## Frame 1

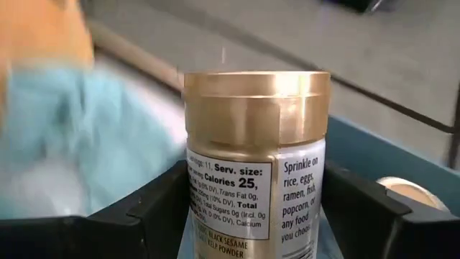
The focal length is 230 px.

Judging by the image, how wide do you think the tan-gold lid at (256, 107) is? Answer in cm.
2.4cm

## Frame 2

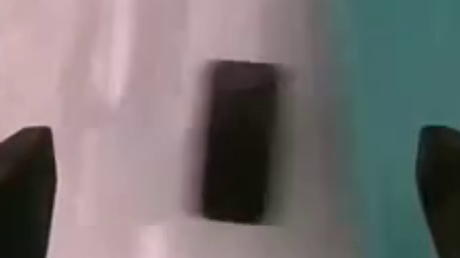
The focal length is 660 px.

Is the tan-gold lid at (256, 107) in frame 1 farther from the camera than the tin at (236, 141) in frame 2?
no

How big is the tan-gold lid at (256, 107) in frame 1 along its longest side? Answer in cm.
5.3cm

